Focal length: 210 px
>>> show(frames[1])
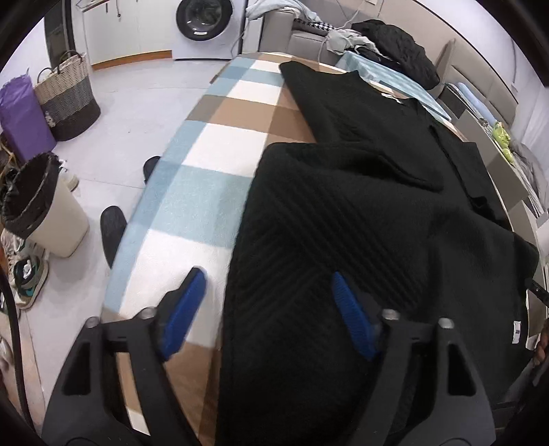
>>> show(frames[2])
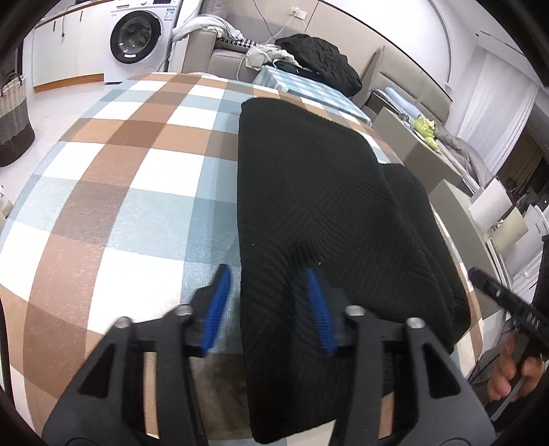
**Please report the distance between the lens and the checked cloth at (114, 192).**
17.1 centimeters

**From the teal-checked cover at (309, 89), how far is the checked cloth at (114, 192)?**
135.2 centimeters

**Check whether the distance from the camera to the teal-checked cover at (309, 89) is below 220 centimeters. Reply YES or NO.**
YES

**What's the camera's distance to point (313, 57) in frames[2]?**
141.4 centimeters

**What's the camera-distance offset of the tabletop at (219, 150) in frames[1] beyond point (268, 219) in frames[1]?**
6.8 centimeters

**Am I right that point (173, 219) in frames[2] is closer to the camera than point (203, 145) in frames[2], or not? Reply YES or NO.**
YES

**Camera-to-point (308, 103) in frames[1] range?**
26.4 centimeters

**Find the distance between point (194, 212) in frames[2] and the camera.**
19.2 centimeters

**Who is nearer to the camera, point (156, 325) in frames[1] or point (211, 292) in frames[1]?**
point (156, 325) in frames[1]

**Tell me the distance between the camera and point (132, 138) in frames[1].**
98.5 centimeters

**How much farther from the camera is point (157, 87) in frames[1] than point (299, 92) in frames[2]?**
23.9 centimeters

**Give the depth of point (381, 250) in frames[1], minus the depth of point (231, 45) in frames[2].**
-120.0 centimeters

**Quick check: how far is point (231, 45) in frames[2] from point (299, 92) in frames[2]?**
92.3 centimeters

